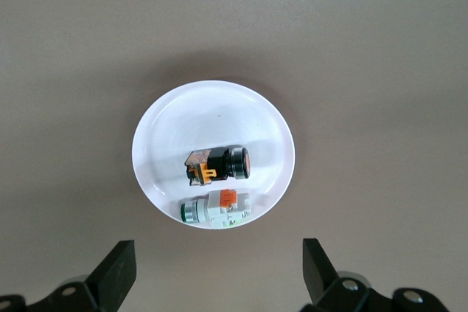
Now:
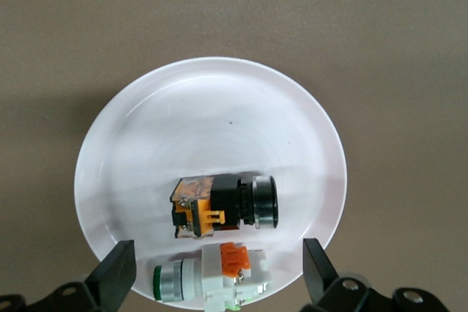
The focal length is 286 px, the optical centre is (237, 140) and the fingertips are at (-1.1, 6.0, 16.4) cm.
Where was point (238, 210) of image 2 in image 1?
[223, 168]
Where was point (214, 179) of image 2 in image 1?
[211, 151]
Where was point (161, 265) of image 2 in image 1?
[185, 203]
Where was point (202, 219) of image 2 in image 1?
[203, 174]
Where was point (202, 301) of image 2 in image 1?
[209, 222]
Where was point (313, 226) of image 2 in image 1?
[278, 178]
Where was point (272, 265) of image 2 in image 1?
[254, 203]
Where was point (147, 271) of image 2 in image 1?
[178, 206]
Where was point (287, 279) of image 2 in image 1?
[263, 211]
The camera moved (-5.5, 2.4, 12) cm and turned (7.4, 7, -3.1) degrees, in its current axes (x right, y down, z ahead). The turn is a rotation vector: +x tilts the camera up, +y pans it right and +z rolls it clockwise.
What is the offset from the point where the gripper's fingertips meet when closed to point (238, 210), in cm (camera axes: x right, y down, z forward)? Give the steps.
Same point in image 1: (223, 168)
Lens distortion: small
Without the rotation = (223, 168) rotated by (-7.4, -7, 3.1) degrees = (184, 205)
Parallax in x = 184 - 238 = -54 px
Pixels from centre = 184 - 237 = -53 px
Depth = (focal length · move right - pixels from centre · move ahead) / parallax = (286 · (-5.5) - (-53) · 12) / (-54) = (-1573 - (-636)) / (-54) = -937 / (-54) = 17.4 cm
Right of the camera = (x - centre x) · depth / focal length = (238 - 237) · 17.4 / 286 = 0.1 cm
Down from the camera = (y - centre y) · depth / focal length = (210 - 140) · 17.4 / 286 = 4.3 cm
From the fingertips = (right, down, depth) - fingertips = (0.1, 4.3, 17.4) - (-1.1, 6.0, 16.4) = (1.2, -1.7, 1.0) cm
Between the fingers? maybe
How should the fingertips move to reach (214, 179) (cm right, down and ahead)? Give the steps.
Same point in image 1: (211, 151)
Lens distortion: small
Without the rotation = (211, 151) rotated by (-7.4, -7, 3.1) degrees = (173, 187)
Parallax in x = 173 - 214 = -41 px
Pixels from centre = 173 - 237 = -64 px
Depth = (focal length · move right - pixels from centre · move ahead) / parallax = (286 · (-5.5) - (-64) · 12) / (-41) = (-1573 - (-768)) / (-41) = -805 / (-41) = 19.6 cm
Right of the camera = (x - centre x) · depth / focal length = (214 - 237) · 19.6 / 286 = -1.6 cm
Down from the camera = (y - centre y) · depth / focal length = (179 - 140) · 19.6 / 286 = 2.7 cm
From the fingertips = (right, down, depth) - fingertips = (-1.6, 2.7, 19.6) - (-1.1, 6.0, 16.4) = (-0.5, -3.3, 3.2) cm
Between the fingers? no
